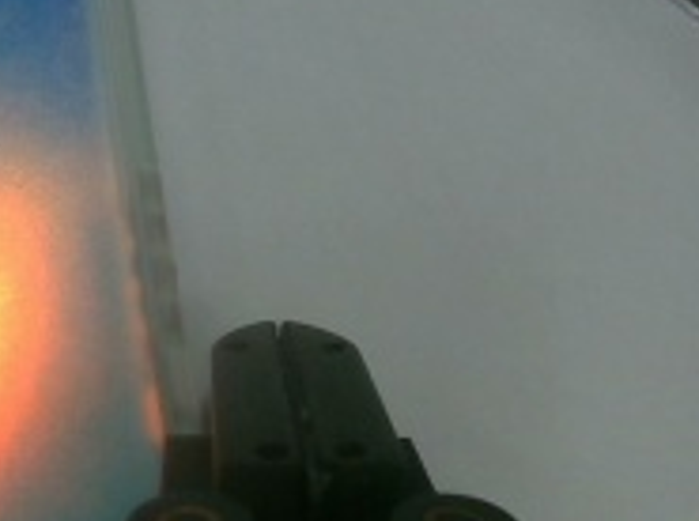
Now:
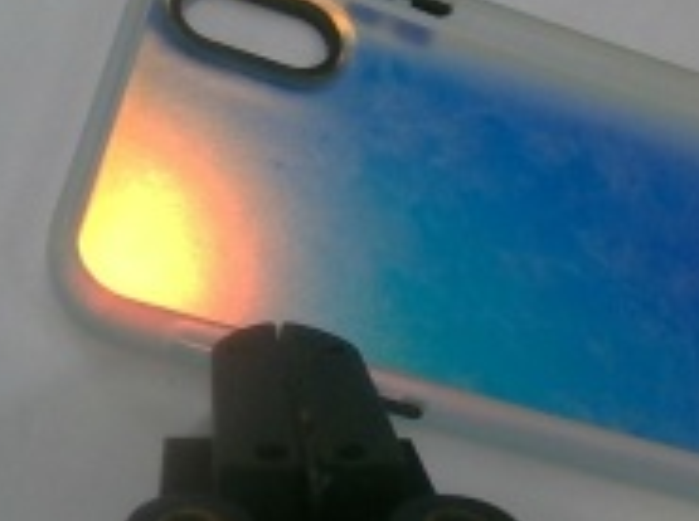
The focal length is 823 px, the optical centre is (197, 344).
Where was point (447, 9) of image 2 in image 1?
out of view
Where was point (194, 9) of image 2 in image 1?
out of view
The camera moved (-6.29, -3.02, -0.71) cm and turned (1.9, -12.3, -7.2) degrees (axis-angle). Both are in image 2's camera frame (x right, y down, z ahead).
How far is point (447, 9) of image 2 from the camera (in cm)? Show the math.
Same point in image 1: out of view, so can't triangulate
Depth ≈ 14.7 cm
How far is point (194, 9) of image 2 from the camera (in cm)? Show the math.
Same point in image 1: out of view, so can't triangulate
Depth ≈ 13.7 cm
